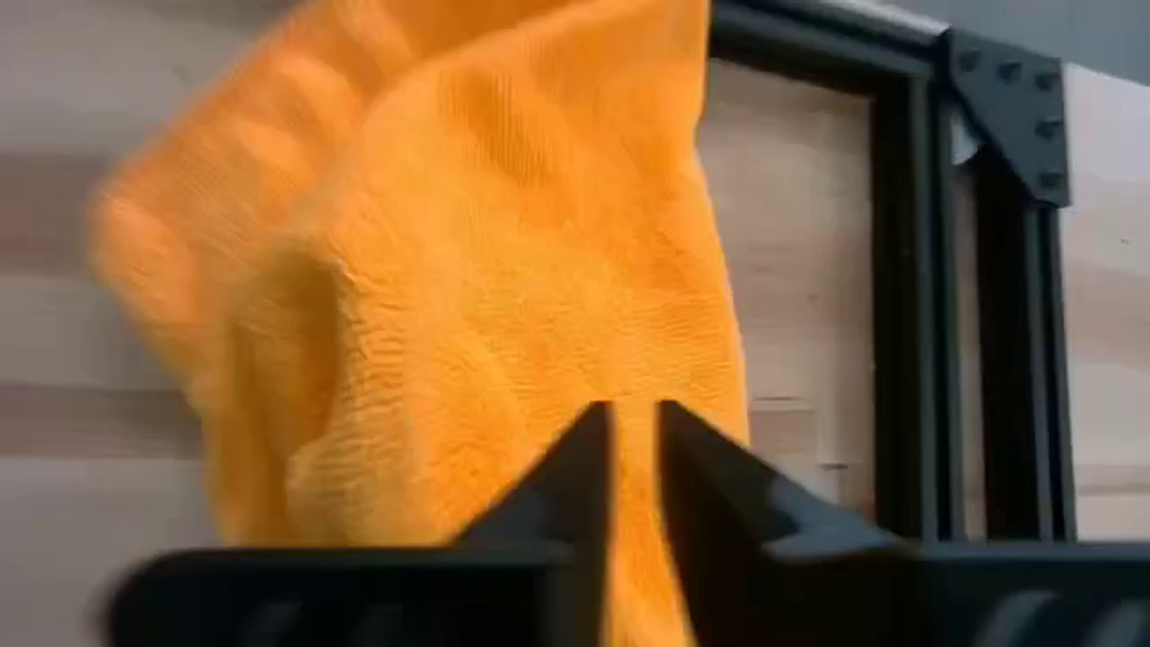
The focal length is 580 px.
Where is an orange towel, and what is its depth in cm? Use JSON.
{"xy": [405, 239], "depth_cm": 13.9}
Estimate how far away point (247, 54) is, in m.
0.165
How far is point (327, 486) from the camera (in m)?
0.125
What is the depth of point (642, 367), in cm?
17.7
